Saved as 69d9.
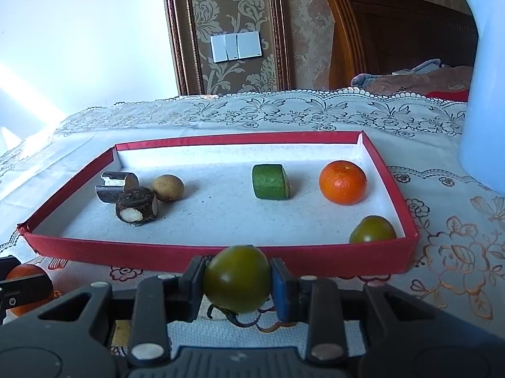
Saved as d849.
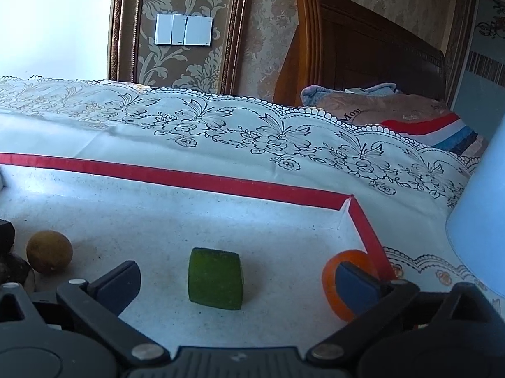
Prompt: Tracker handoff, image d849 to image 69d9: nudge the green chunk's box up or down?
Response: up

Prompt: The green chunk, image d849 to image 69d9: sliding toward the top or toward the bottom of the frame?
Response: toward the top

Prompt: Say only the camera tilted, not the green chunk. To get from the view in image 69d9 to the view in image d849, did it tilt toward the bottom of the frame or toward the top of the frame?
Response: toward the top of the frame

